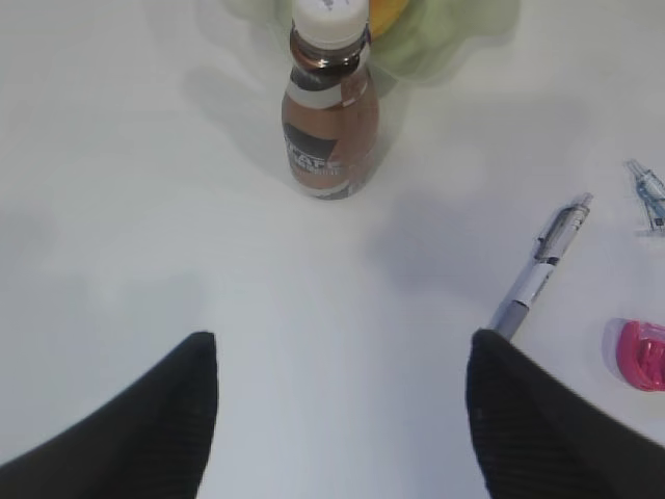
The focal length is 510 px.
closest between pixel [249, 430] and pixel [189, 482]: pixel [189, 482]
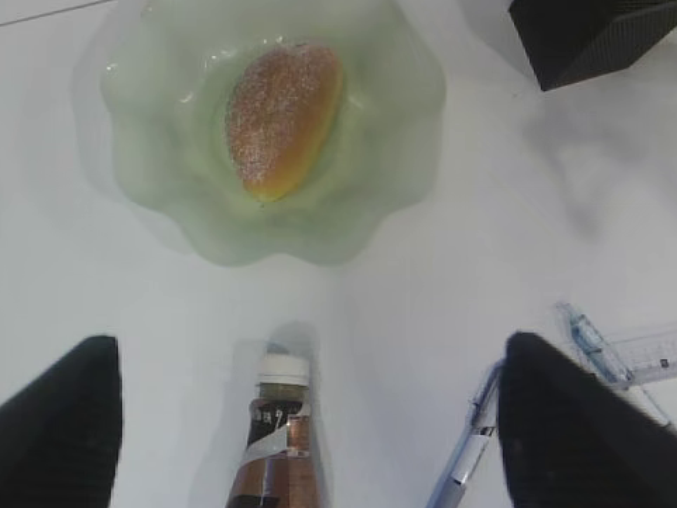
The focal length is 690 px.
closest between pixel [558, 149] and pixel [658, 434]: pixel [658, 434]
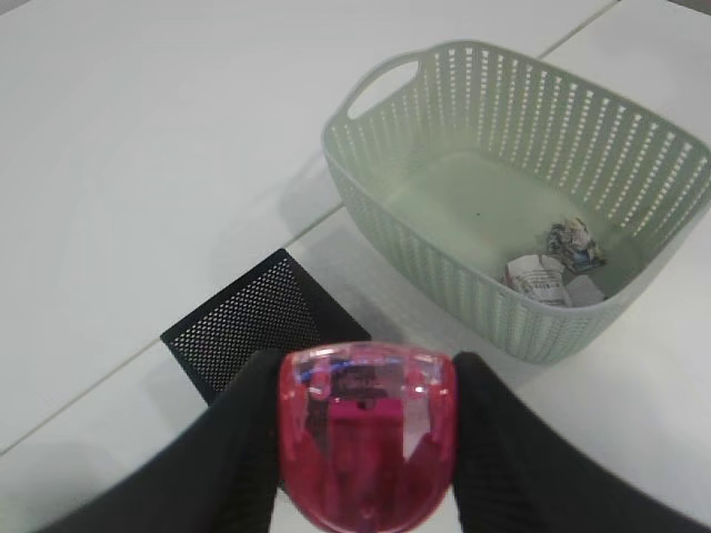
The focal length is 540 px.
closest between pixel [588, 300] and pixel [242, 52]: pixel [588, 300]
